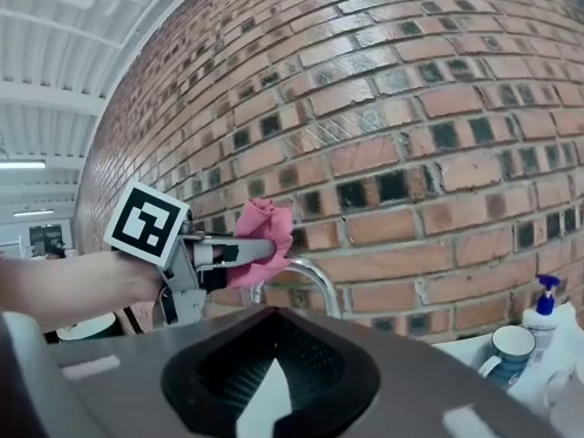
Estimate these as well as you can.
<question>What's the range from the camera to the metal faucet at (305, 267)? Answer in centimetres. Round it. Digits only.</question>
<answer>25</answer>
